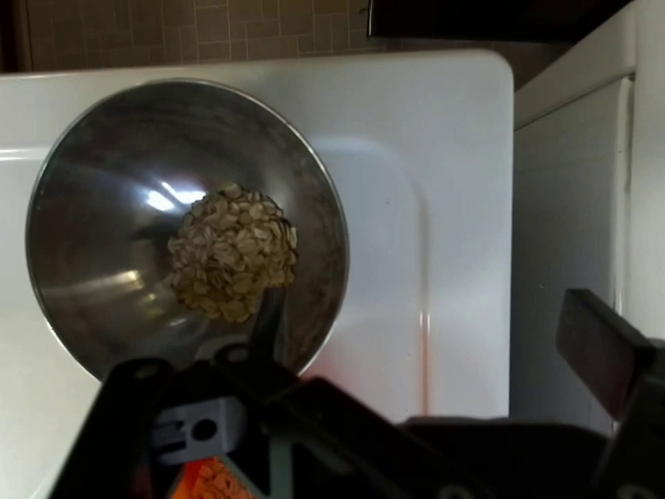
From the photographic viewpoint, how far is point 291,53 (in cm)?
108.3

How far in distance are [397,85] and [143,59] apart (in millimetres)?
1065

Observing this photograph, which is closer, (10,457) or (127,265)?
(127,265)

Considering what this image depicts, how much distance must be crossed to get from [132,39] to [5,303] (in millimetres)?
1037

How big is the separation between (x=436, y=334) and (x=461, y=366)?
1.9 centimetres

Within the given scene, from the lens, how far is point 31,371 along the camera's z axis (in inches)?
10.18

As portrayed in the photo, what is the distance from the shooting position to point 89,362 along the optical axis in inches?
7.27

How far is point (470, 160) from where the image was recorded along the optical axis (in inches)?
8.86

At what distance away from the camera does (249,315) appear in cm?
23.2

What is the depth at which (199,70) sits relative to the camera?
23.1cm

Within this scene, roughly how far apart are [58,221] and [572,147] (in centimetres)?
28.7

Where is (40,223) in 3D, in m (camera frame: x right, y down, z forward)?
(-0.107, -0.010, 0.185)

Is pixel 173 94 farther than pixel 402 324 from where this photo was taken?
No

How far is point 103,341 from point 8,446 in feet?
0.41

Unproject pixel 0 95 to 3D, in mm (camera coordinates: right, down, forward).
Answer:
(-160, -74, 243)

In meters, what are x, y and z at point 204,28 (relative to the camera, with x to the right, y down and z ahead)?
(-0.278, -0.479, 1.102)

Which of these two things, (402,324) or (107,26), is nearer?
(402,324)

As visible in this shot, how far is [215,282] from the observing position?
0.23 m

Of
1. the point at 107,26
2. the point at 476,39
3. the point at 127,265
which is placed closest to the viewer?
the point at 127,265

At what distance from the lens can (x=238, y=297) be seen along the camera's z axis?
23.2cm

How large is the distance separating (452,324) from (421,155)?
7.8cm

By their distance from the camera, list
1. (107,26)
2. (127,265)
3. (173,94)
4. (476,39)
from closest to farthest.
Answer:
(173,94), (127,265), (476,39), (107,26)

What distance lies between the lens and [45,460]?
0.862 feet
